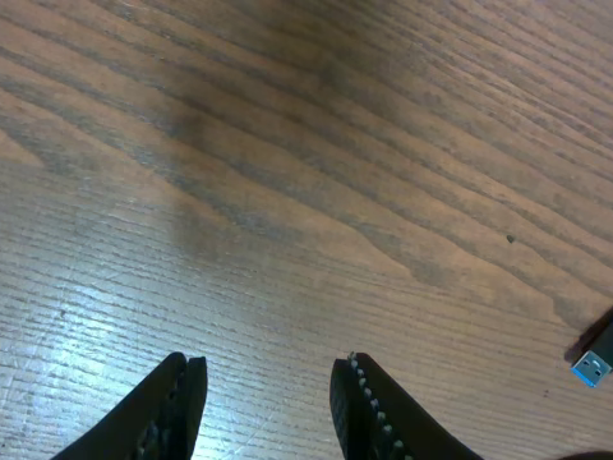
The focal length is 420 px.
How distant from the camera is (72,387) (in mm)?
159

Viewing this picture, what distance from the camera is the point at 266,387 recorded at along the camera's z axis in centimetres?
18.1

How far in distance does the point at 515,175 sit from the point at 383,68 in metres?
0.08

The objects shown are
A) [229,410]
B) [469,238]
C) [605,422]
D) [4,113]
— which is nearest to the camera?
[4,113]

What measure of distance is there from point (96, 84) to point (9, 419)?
136mm

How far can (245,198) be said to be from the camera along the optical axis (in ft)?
0.56

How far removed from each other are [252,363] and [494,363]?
0.12 metres

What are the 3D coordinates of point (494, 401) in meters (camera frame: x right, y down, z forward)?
(0.093, 0.086, 0.214)

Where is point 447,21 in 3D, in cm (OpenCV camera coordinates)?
(6.0, -9.0, 18.4)

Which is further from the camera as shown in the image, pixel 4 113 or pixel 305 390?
pixel 305 390

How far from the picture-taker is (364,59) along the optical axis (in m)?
0.18

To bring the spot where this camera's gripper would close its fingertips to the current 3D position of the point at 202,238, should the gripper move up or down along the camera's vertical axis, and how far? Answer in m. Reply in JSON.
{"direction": "up", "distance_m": 0.031}

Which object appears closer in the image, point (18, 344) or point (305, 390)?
point (18, 344)

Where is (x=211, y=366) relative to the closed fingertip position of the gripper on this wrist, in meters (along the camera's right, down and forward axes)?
(-0.031, 0.024, 0.079)

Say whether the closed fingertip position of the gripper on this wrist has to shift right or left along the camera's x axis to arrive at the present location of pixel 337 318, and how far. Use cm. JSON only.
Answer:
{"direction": "right", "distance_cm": 2.3}

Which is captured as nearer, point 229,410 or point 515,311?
point 229,410

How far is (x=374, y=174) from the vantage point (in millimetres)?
183

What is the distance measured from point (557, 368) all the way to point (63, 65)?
0.27 metres

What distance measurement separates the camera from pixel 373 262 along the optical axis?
0.19 metres

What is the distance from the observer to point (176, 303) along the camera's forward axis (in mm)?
167

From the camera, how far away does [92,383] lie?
16.1 cm

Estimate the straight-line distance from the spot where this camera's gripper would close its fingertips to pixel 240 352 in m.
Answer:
0.09

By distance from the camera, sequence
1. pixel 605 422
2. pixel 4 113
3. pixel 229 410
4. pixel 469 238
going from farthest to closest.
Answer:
pixel 605 422
pixel 469 238
pixel 229 410
pixel 4 113

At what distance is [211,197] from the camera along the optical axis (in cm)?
16.5

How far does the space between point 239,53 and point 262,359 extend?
0.419 ft

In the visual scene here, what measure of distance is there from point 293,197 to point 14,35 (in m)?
0.12

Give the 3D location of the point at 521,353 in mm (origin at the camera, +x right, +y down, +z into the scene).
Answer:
(106, 61, 215)
